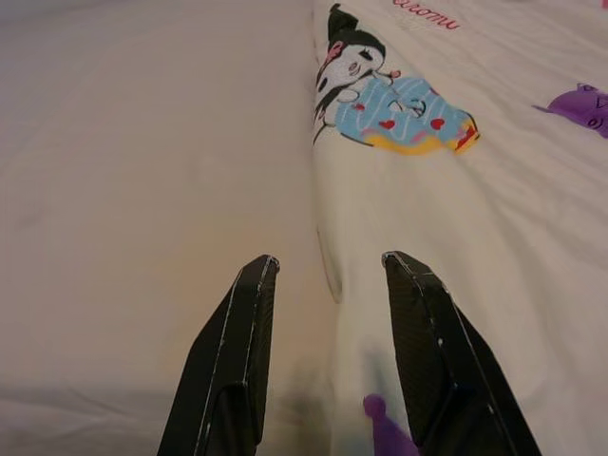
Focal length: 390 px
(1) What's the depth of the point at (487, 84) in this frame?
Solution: 15.8 inches
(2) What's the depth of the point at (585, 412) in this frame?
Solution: 7.6 inches
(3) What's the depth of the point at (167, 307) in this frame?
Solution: 10.6 inches
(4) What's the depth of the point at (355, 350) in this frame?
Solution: 8.1 inches
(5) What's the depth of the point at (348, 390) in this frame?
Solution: 7.8 inches
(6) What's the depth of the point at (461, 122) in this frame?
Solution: 13.8 inches
